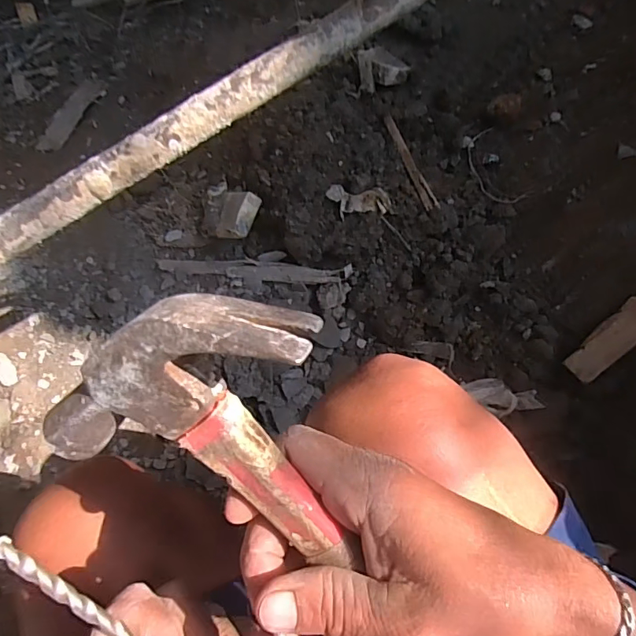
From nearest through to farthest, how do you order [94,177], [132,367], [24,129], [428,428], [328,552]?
[132,367] → [328,552] → [428,428] → [94,177] → [24,129]

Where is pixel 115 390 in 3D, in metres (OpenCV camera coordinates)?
(-0.079, 0.028, 0.185)

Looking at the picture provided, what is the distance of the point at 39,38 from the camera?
102.2 centimetres

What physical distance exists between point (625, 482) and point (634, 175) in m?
0.386

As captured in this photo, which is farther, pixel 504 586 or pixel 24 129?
pixel 24 129

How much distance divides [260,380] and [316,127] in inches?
13.66

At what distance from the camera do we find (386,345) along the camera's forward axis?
68.8cm

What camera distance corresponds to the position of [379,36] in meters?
0.706

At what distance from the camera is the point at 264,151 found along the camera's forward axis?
63.7 centimetres

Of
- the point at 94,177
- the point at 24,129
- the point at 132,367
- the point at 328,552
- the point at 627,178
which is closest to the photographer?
the point at 132,367

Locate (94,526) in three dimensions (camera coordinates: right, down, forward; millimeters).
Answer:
(-154, 144, 328)

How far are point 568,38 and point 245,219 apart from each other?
0.529m

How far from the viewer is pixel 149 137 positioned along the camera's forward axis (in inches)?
12.02

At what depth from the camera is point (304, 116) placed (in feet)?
2.052

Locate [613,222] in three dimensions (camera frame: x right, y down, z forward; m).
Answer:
(0.374, -0.121, 0.601)

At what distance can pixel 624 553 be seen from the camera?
59.4 centimetres

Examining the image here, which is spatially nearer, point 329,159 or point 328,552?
point 328,552

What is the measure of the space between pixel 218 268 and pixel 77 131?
0.438 metres

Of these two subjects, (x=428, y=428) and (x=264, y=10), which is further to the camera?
(x=264, y=10)

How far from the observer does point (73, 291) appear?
0.751 metres

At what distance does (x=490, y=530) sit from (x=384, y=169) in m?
0.527

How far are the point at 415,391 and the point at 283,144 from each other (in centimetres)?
45.5

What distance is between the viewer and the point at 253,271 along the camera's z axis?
0.705 metres
